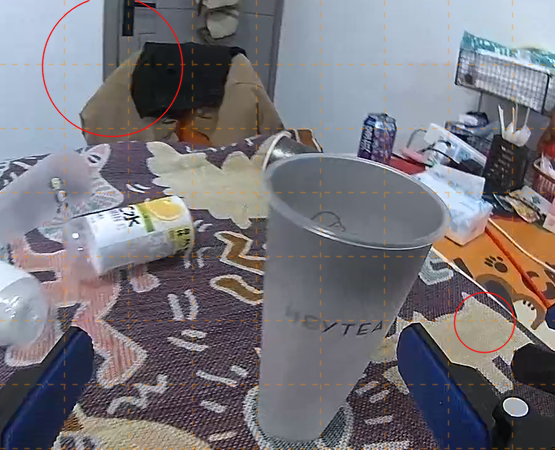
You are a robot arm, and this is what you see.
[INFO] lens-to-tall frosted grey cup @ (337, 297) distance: 153 mm.
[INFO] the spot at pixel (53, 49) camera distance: 1362 mm.
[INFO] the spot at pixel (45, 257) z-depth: 370 mm.
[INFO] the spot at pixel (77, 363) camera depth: 93 mm.
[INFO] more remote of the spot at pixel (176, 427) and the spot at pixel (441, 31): The spot at pixel (441, 31).
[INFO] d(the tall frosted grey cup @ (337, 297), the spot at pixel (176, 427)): 171 mm.
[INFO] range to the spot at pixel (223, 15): 1546 mm.
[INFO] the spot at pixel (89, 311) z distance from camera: 318 mm.
